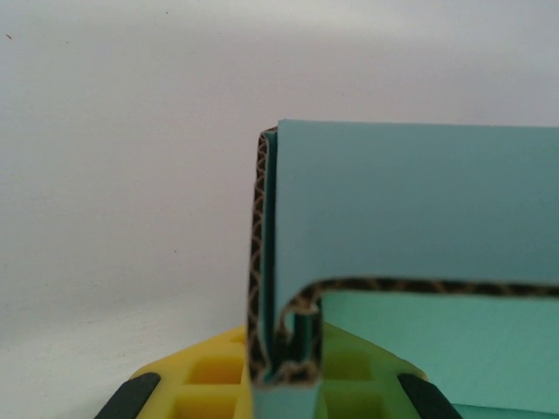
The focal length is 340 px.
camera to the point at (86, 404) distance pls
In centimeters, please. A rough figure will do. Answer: The point at (86, 404) sits about 13 centimeters away.
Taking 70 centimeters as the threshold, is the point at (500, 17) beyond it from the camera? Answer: no
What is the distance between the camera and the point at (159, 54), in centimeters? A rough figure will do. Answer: The point at (159, 54) sits about 19 centimeters away.
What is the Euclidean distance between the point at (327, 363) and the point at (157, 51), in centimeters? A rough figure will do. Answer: ~18 centimeters
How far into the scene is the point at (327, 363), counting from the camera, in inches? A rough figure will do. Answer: It's 3 inches away.
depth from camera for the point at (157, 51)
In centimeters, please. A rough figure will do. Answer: Somewhere near 19 centimeters.
